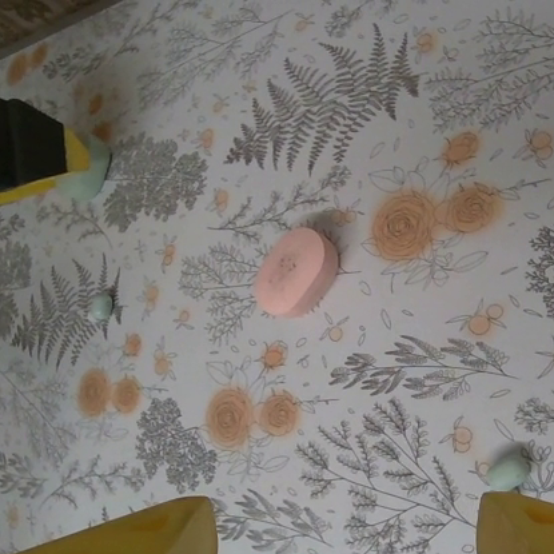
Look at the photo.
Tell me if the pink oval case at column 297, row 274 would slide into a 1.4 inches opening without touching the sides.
No

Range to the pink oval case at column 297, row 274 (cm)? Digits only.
31.8

